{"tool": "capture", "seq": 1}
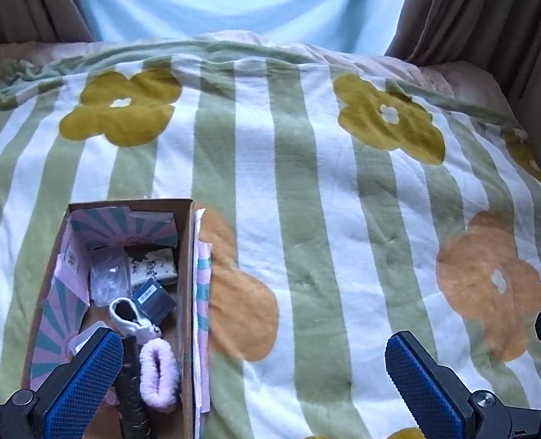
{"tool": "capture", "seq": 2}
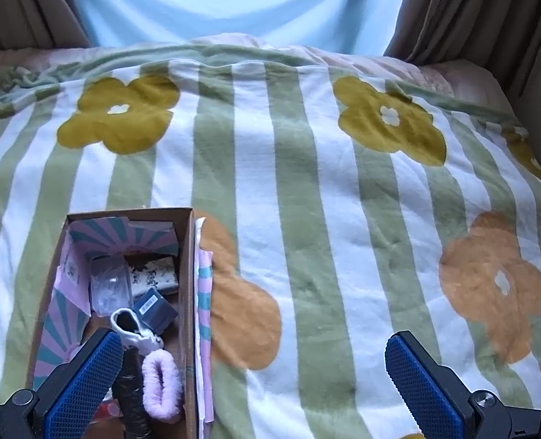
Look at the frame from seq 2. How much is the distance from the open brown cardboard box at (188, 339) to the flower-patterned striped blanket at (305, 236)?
258 millimetres.

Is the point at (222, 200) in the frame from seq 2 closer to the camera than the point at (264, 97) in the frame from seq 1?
Yes.

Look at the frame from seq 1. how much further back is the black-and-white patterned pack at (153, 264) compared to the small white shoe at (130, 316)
53 millimetres.

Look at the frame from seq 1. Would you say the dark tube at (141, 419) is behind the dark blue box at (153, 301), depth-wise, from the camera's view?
No.

